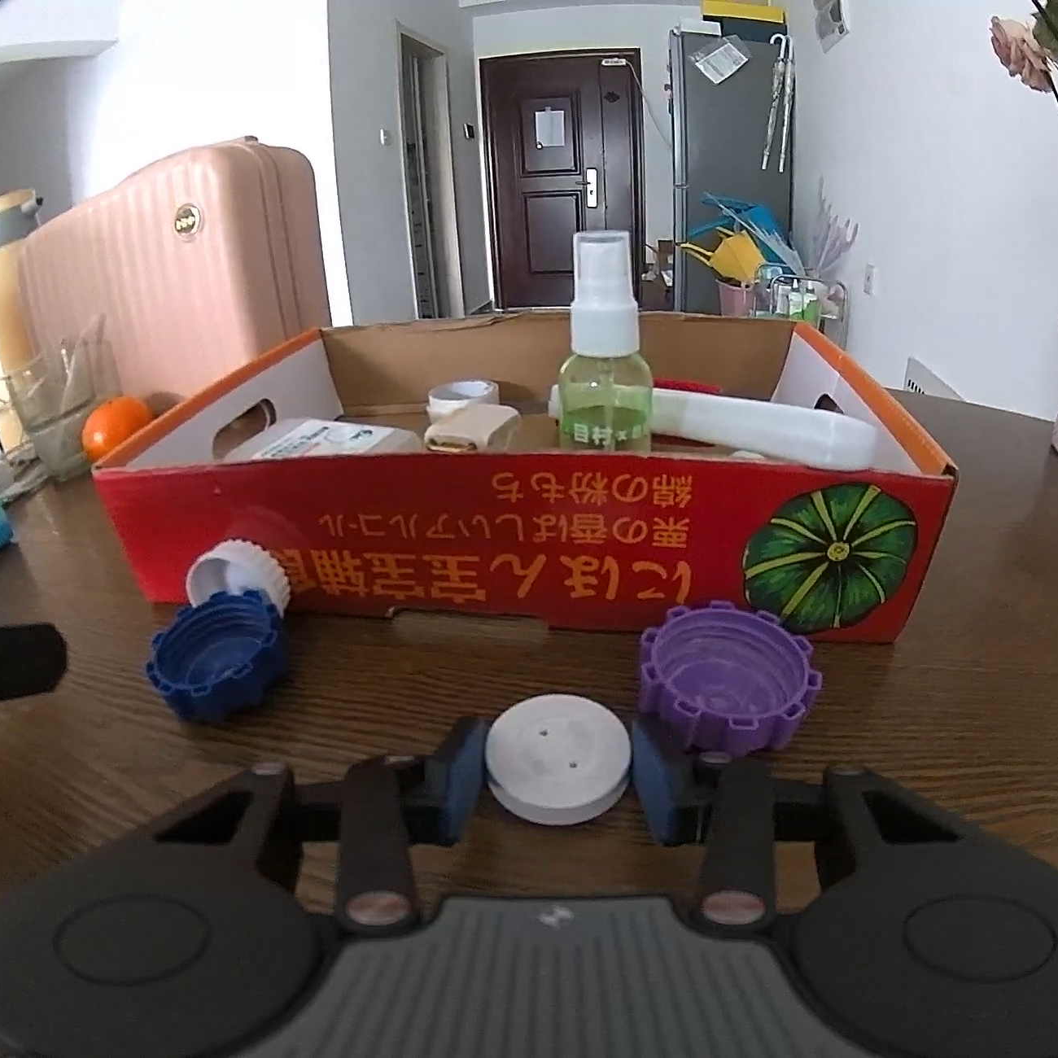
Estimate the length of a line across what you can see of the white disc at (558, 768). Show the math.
Physical size ≈ 3.3 cm
Edges: (558, 693), (558, 825)
Size in the image = 825 - 693 = 132 px
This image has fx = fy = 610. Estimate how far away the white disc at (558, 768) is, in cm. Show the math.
Depth = focal length · physical size / size in the image = 610 · 3.3 / 132 = 15.2 cm
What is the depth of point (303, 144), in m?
1.989
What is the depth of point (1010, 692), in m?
0.179
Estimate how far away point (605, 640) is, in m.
0.215
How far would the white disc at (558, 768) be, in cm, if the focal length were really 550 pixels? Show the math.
Depth = focal length · physical size / size in the image = 550 · 3.3 / 132 = 13.8 cm
